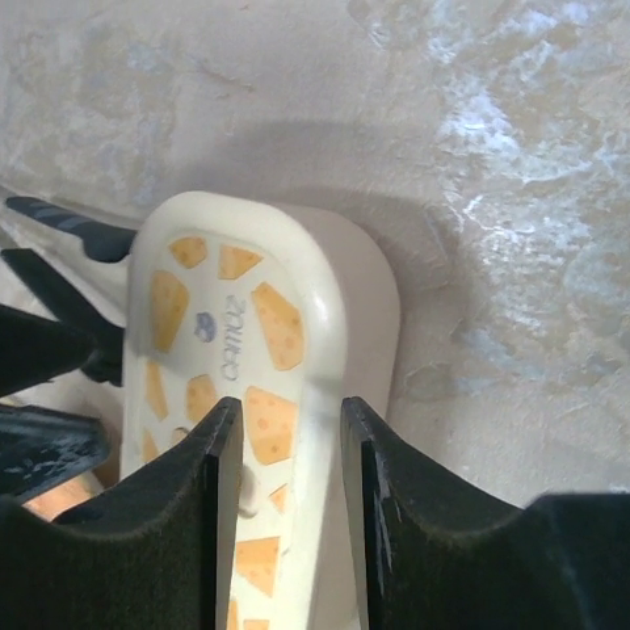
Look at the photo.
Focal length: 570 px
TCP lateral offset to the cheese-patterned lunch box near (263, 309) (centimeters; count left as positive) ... +1
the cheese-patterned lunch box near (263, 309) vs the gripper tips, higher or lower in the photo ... higher
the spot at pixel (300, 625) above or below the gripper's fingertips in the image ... below
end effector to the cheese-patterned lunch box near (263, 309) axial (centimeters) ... 4
